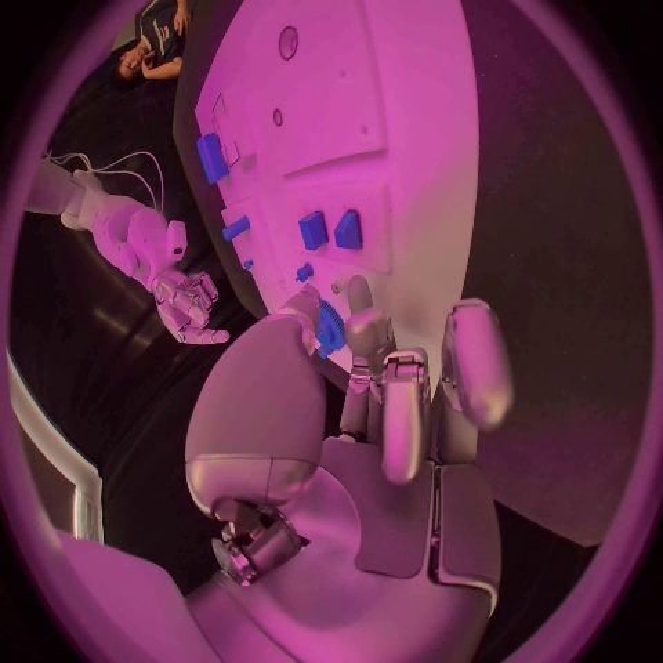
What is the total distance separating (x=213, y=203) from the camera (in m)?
0.357

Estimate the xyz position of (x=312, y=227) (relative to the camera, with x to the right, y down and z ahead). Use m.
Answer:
(-0.017, -0.069, 0.142)

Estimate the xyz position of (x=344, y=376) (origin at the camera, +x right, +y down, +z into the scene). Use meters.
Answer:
(0.019, 0.062, 0.330)

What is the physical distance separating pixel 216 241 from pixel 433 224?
2.030 feet

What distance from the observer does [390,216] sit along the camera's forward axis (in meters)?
0.115

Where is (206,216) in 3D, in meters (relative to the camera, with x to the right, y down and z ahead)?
(-0.385, -0.283, 0.445)

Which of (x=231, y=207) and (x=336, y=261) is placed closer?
(x=336, y=261)

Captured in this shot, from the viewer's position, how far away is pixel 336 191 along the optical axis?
125mm

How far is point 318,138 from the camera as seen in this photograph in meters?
0.105

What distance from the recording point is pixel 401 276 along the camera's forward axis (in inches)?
5.43

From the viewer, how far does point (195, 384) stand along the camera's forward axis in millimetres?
852

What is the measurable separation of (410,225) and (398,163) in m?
0.033

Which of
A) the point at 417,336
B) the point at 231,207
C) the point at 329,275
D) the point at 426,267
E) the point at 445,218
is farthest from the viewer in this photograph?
the point at 231,207

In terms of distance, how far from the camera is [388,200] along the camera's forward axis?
10.9cm

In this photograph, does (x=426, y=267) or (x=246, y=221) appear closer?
(x=426, y=267)

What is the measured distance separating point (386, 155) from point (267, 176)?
0.141 metres

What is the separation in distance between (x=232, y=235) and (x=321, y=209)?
0.148 metres

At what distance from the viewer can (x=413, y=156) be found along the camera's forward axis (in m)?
0.083

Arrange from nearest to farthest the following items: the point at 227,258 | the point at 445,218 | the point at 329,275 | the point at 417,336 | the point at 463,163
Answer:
the point at 463,163 → the point at 445,218 → the point at 417,336 → the point at 329,275 → the point at 227,258

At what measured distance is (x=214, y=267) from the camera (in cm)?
94.9

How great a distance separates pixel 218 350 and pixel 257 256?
3.032 ft

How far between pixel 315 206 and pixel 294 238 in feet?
0.195

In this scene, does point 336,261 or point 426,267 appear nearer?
point 426,267
